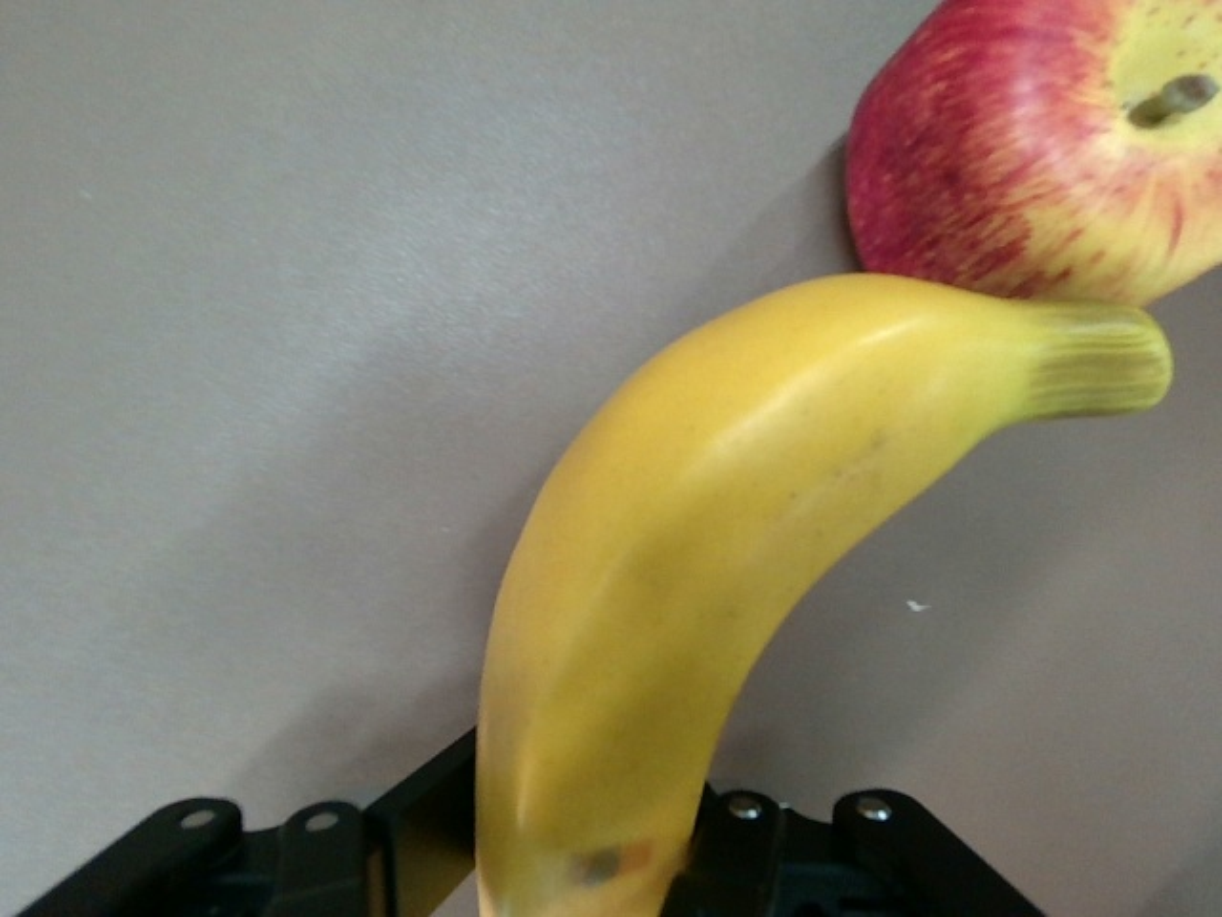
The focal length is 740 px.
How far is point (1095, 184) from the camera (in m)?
0.11
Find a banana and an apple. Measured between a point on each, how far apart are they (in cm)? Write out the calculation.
Banana: pixel (791, 421), depth ≈ 9.5 cm
Apple: pixel (1033, 157), depth ≈ 11.0 cm
Offset in the image plane ≈ 5.7 cm
Depth offset = 11.0 − 9.5 = 1.5 cm
Total distance = √(offset in the image plane² + depth offset²) = √(5.7² + 1.5²) = 5.9 cm
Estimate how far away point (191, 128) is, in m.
0.15
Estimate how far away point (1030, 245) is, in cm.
11.9
